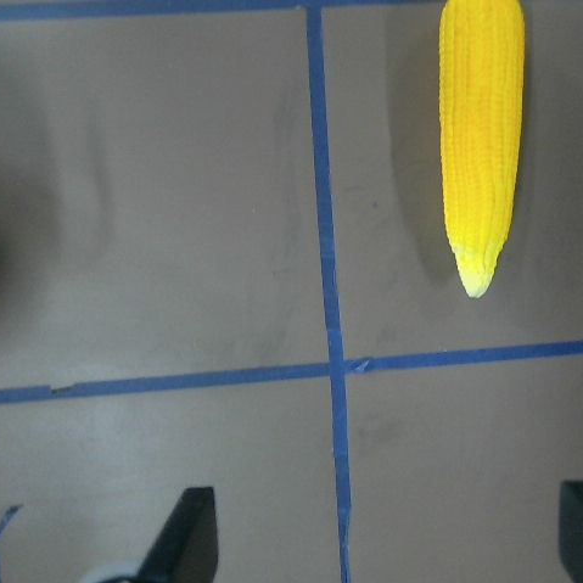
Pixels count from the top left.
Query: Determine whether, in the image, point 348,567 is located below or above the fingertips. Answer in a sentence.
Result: In the image, point 348,567 is below the fingertips.
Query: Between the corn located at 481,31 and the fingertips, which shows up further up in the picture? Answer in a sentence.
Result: In the picture, the corn located at 481,31 appears further up.
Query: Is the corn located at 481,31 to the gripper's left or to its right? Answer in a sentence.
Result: To bring the tool in line with the corn located at 481,31, nudge it right.
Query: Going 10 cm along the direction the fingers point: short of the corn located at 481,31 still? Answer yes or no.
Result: Yes.
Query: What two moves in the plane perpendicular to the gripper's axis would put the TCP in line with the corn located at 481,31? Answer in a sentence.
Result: The in-plane displacement from the gripper axis to the corn located at 481,31 amounts to 6.6 cm right and 19.1 cm up.
